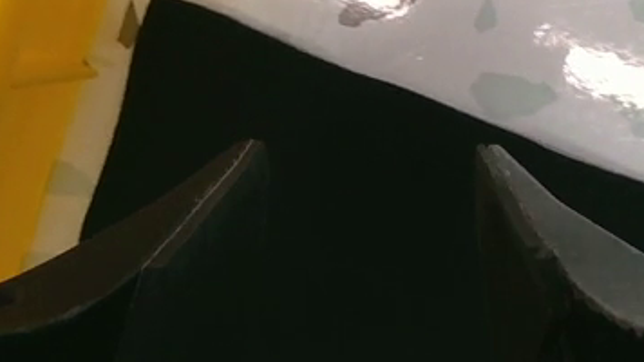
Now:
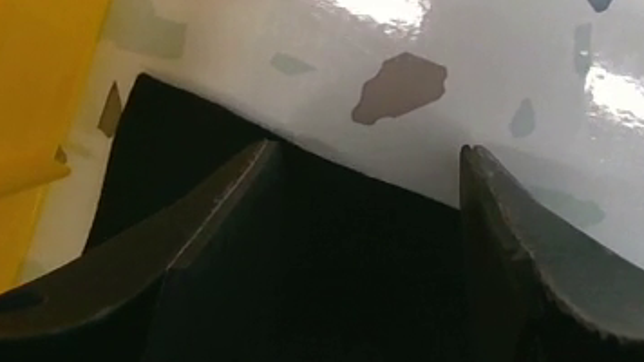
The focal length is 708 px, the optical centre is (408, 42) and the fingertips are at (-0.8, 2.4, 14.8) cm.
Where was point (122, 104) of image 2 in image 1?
[138, 19]
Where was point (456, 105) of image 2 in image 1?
[430, 7]
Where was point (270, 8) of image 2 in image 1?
out of view
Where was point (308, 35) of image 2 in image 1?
out of view
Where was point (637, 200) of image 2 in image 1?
[585, 83]
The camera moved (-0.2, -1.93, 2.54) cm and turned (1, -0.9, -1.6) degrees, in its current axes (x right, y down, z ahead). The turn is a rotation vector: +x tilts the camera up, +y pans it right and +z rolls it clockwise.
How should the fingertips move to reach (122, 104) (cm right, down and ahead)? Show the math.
In image 1: (138, 19)
Lens distortion: small
With the camera's turn undone = (138, 19) rotated by (-1, 0.9, 1.6) degrees = (151, 24)
Disparity in y = 24 - 104 = -80 px
Pixels from centre = 24 - 42 = -18 px
Depth = (focal length * move down - pixels from centre * move ahead) / disparity = (708 * (-1.93) - (-18) * 2.54) / (-80) = (-1366.44 - (-45.72)) / (-80) = -1320.72 / (-80) = 16.5 cm
Right of the camera = (x - centre x) * depth / focal length = (122 - 408) * 16.5 / 708 = -6.7 cm
Down from the camera = (y - centre y) * depth / focal length = (104 - 42) * 16.5 / 708 = 1.4 cm
From the fingertips = (right, down, depth) - fingertips = (-6.7, 1.4, 16.5) - (-0.8, 2.4, 14.8) = (-5.9, -1.0, 1.7) cm
Between the fingers? no
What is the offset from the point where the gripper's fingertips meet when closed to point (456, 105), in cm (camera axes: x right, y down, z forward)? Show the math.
In image 1: (430, 7)
Lens distortion: small
With the camera's turn undone = (430, 7) rotated by (-1, 0.9, 1.6) degrees = (442, 20)
Disparity in y = 20 - 105 = -85 px
Pixels from centre = 20 - 42 = -22 px
Depth = (focal length * move down - pixels from centre * move ahead) / disparity = (708 * (-1.93) - (-22) * 2.54) / (-85) = (-1366.44 - (-55.88)) / (-85) = -1310.56 / (-85) = 15.4 cm
Right of the camera = (x - centre x) * depth / focal length = (456 - 408) * 15.4 / 708 = 1.0 cm
Down from the camera = (y - centre y) * depth / focal length = (105 - 42) * 15.4 / 708 = 1.4 cm
From the fingertips = (right, down, depth) - fingertips = (1.0, 1.4, 15.4) - (-0.8, 2.4, 14.8) = (1.8, -1.0, 0.6) cm
Between the fingers? maybe
